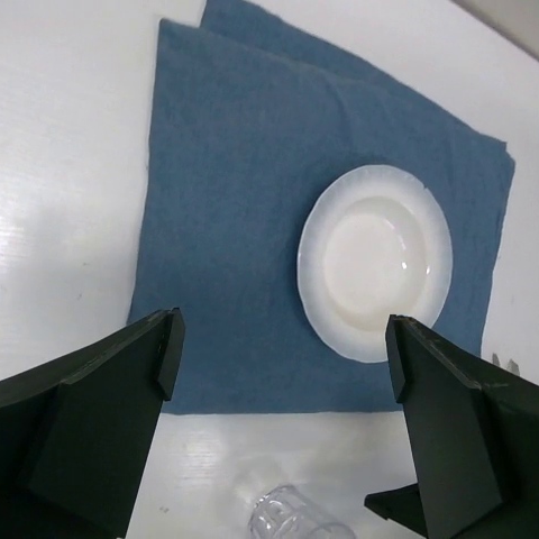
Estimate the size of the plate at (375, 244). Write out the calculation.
Actual size ≈ 20.6 cm
Opposite edges: (375, 165), (375, 362)
Size in the image = 362 - 165 = 197 px
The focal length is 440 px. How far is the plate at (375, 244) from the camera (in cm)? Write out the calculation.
Depth = focal length · actual size / size in the image = 440 · 20.6 / 197 = 46.0 cm
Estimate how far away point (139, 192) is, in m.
0.38
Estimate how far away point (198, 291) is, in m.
0.40
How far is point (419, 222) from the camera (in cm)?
50.2
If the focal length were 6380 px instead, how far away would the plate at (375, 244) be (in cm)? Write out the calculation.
Depth = focal length · actual size / size in the image = 6380 · 20.6 / 197 = 667.1 cm
